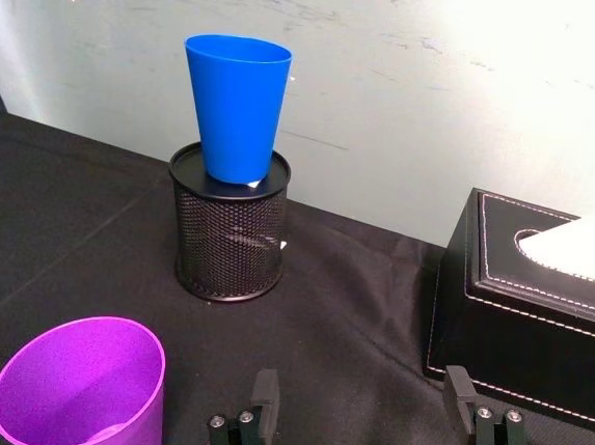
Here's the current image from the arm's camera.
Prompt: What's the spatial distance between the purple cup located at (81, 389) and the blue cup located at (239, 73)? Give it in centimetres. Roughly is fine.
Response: Straight line: 19 cm.

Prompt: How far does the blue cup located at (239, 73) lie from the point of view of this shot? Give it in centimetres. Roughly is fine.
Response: That's 23 cm.

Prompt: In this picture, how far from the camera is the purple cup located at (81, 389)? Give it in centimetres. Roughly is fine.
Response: The camera is 21 cm from the purple cup located at (81, 389).

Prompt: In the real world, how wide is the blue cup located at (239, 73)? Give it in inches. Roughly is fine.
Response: Looks like 2 in.

